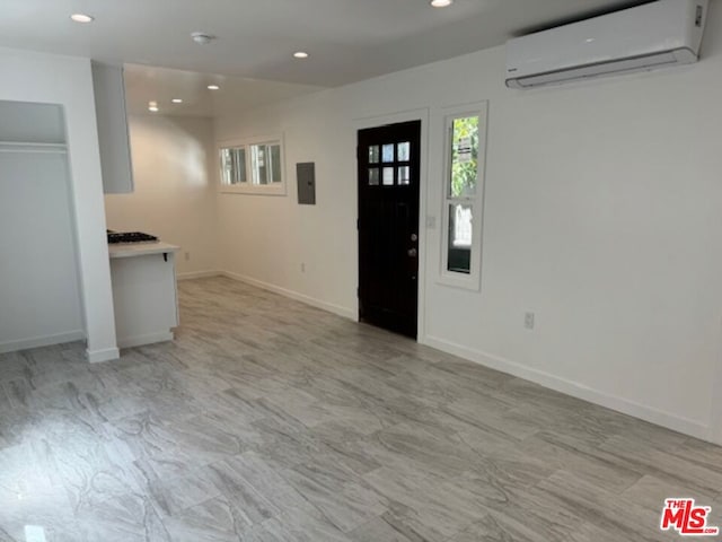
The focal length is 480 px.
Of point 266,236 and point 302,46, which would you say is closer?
point 302,46

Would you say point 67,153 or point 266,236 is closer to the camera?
point 67,153

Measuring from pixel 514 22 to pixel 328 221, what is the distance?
10.2ft

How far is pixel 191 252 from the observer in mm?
7938

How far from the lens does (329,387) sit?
145 inches

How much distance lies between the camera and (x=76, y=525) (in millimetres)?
2188

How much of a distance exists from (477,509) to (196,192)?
22.7 ft

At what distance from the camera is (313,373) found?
3.98 metres

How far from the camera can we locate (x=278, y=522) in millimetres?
2201

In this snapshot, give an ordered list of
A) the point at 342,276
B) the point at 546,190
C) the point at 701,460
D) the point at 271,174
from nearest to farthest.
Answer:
the point at 701,460, the point at 546,190, the point at 342,276, the point at 271,174

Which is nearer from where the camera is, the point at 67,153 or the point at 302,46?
the point at 302,46

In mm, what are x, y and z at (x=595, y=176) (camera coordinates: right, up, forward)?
(1558, 627, 3223)

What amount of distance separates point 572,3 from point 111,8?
2.62 m

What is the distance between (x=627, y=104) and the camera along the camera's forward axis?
3.02 metres

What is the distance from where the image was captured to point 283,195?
21.1 ft

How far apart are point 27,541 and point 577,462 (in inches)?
106

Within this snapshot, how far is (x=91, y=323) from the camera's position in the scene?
4.19 m

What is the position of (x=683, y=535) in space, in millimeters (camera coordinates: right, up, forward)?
(1407, -1155, 2115)

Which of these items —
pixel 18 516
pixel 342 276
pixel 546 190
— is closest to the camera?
pixel 18 516

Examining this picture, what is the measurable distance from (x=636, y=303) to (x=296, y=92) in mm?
4239

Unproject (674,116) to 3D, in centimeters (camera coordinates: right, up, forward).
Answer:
(183, 90, 283)

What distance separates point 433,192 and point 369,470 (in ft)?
8.36

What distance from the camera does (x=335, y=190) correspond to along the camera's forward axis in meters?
5.51
